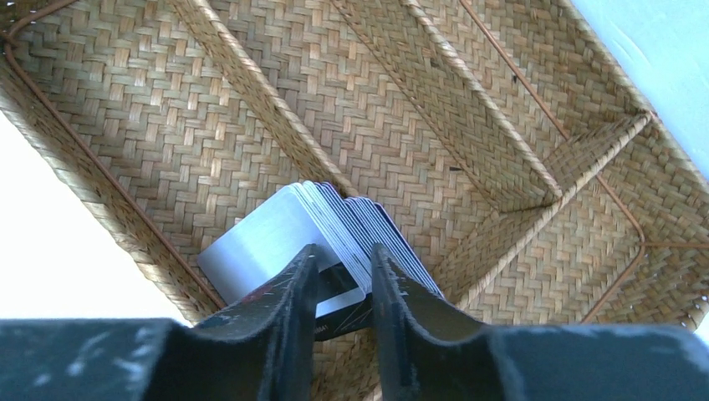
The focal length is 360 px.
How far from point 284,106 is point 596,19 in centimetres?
26.7

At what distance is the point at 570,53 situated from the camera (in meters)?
0.225

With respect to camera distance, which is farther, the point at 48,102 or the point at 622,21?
the point at 622,21

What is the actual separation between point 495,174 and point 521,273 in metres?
0.074

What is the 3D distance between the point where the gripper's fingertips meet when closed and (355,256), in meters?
0.006

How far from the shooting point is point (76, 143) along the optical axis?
188 mm

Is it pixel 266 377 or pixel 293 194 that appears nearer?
pixel 266 377

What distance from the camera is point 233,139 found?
0.209m

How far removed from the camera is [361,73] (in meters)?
0.232

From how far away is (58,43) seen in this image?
0.634ft

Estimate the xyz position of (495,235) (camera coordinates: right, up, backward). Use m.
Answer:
(0.083, -0.019, -0.212)

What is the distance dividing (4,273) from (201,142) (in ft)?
0.373

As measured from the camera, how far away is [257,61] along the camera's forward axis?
21.6 cm

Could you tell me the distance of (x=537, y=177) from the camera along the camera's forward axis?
0.621 ft

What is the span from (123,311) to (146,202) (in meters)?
0.058

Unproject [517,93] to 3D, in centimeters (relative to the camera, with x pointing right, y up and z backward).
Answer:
(11.6, 7.8, -25.6)

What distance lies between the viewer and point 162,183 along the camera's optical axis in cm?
19.8

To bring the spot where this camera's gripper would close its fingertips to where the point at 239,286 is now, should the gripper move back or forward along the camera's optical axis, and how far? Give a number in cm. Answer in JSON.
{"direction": "forward", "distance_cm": 2.4}

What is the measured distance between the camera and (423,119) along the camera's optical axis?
0.238 meters

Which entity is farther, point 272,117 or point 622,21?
point 622,21

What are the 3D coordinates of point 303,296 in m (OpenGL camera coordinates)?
(-0.014, -0.026, -0.100)

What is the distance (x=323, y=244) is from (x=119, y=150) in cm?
13.1

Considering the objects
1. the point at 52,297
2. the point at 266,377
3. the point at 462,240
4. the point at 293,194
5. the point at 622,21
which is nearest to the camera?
the point at 266,377

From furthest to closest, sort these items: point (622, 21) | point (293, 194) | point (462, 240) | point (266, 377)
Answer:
point (622, 21), point (462, 240), point (293, 194), point (266, 377)

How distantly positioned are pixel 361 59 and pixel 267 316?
19.6 cm

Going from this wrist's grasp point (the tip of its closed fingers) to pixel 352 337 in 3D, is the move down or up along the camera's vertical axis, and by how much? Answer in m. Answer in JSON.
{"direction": "down", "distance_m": 0.060}

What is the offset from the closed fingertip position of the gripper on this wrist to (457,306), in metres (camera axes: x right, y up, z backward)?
(0.054, -0.030, -0.026)
